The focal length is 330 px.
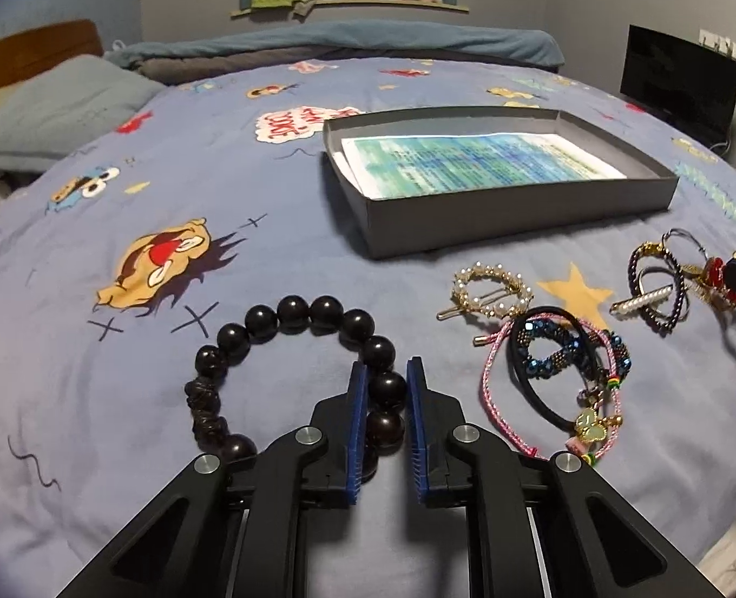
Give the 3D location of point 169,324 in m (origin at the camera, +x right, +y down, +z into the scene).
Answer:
(-0.096, 0.013, 0.141)

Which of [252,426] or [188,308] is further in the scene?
[188,308]

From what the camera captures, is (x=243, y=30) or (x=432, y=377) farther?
(x=243, y=30)

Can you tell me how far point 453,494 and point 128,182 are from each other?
15.75 inches

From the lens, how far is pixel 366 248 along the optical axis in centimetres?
18.4

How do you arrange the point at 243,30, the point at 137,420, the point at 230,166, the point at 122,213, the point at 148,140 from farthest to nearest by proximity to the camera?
1. the point at 243,30
2. the point at 148,140
3. the point at 230,166
4. the point at 122,213
5. the point at 137,420

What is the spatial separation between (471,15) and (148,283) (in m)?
2.625

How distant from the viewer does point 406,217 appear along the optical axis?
162 mm

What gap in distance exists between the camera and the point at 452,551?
0.282ft

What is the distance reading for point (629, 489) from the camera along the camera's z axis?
0.089m

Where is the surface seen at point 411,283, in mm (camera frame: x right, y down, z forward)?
(21, -7, 162)

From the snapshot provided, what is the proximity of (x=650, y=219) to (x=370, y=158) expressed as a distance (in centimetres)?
25.4

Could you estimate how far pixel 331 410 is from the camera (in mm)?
92

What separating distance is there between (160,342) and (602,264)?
0.250 meters

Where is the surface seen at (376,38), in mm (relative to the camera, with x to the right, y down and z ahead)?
(14, -918, 914)

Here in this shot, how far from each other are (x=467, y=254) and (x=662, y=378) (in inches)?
5.24

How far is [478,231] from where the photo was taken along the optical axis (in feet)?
0.584

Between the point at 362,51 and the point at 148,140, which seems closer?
the point at 148,140

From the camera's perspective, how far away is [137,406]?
0.111 meters

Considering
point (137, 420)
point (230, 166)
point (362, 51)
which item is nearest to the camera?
point (137, 420)

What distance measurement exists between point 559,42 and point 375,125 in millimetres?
2502

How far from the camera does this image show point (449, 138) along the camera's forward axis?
317 millimetres

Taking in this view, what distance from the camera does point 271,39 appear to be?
0.850 m
